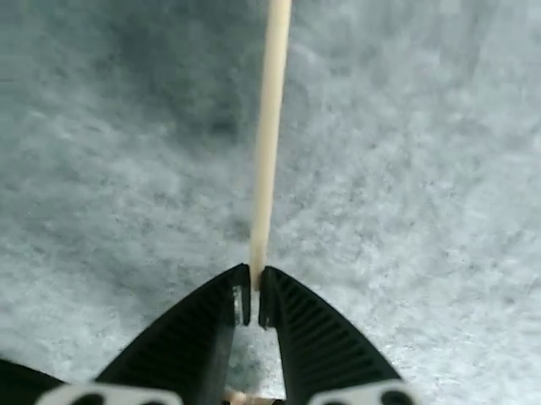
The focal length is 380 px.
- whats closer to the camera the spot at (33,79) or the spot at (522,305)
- the spot at (33,79)
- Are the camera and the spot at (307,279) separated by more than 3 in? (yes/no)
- yes
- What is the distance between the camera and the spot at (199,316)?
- 3.9 in
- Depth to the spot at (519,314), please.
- 7.2 in
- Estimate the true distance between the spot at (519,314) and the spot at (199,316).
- 6.3 in
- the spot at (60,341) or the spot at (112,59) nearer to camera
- the spot at (112,59)
